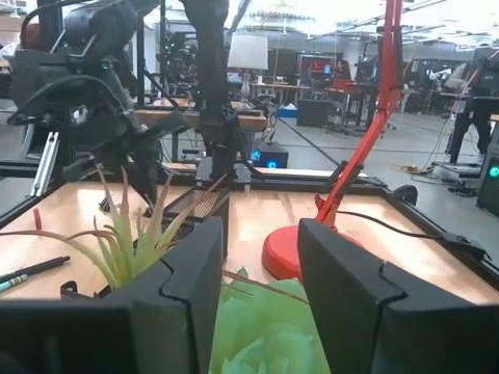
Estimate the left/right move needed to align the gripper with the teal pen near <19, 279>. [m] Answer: left: 0.261 meters
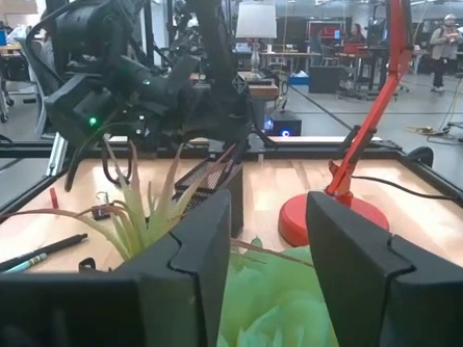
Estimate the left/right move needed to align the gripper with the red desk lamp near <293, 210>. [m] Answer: right: 0.068 meters
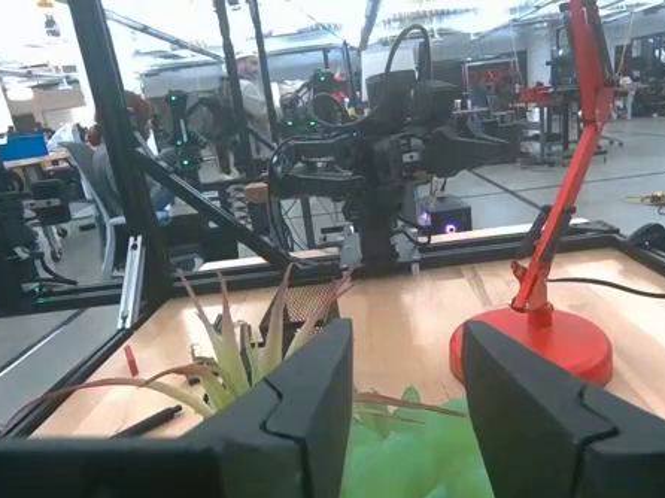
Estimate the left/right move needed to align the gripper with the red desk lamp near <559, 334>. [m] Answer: right: 0.172 meters
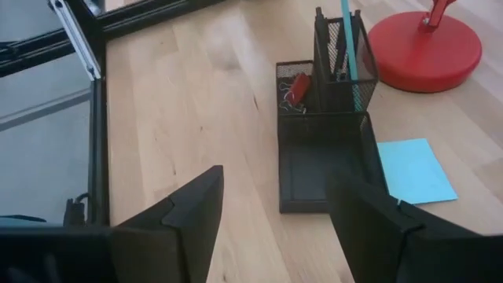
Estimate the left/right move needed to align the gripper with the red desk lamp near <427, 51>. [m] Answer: right: 0.232 meters
